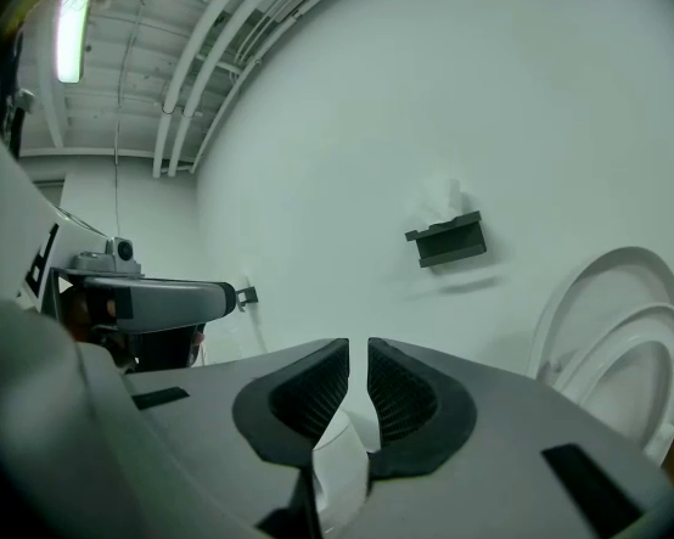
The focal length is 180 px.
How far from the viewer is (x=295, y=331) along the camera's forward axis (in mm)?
917

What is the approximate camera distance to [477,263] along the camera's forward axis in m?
0.388

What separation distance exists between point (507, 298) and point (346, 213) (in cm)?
54.4

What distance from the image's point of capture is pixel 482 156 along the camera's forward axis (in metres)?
0.322

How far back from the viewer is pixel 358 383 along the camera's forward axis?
2.366ft

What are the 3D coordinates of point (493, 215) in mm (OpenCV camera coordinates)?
(377, -124, 342)

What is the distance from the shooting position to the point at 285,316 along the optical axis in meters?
0.947

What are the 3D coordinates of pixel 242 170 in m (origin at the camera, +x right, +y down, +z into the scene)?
(-0.611, -0.606, 1.016)

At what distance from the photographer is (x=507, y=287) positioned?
0.348 metres

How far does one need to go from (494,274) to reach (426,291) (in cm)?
18.9

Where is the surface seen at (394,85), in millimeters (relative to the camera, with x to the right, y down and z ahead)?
(169, -580, 400)

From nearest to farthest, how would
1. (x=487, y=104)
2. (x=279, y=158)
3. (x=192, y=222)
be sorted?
(x=487, y=104) → (x=279, y=158) → (x=192, y=222)

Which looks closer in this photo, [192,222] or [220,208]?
[220,208]

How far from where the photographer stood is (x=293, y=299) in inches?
34.19

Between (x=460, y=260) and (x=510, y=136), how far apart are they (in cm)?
35.1

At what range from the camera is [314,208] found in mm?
686

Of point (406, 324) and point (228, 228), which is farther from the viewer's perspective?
point (228, 228)

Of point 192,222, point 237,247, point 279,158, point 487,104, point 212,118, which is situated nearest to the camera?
point 487,104

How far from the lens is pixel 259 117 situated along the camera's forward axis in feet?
2.794

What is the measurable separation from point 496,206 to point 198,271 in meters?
2.458

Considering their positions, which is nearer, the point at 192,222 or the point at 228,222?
the point at 228,222

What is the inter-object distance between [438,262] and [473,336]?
0.840ft

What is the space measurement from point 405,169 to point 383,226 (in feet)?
0.591
